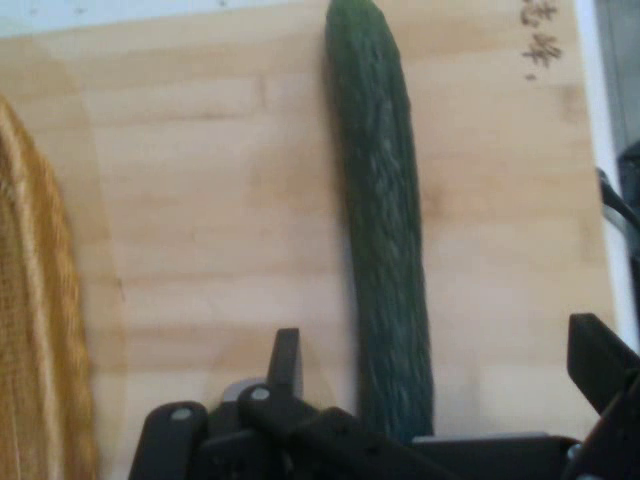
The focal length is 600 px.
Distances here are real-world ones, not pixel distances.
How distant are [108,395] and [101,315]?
4.3 cm

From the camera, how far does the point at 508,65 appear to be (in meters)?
0.33

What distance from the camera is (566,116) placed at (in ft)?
1.05

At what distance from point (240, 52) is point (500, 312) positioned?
20.4 cm

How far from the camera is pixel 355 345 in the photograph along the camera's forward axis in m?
0.31

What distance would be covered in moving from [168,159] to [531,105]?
201 millimetres

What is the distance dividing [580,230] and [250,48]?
0.21 metres

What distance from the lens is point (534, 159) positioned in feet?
1.04

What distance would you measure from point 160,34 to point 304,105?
99 millimetres

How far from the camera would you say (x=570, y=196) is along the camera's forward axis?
0.31 m

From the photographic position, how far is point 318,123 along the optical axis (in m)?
0.34

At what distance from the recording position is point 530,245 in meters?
0.31

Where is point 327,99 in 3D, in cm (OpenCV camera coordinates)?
(0.4, -7.8, 33.6)

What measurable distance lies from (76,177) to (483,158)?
8.98 inches

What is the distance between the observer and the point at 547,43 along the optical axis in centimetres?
32.9

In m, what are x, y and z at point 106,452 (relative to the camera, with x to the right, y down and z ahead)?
(-0.113, 0.113, 0.322)

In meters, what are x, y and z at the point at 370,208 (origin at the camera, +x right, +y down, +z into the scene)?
(0.024, -0.015, 0.297)

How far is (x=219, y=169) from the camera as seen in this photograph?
0.34 meters
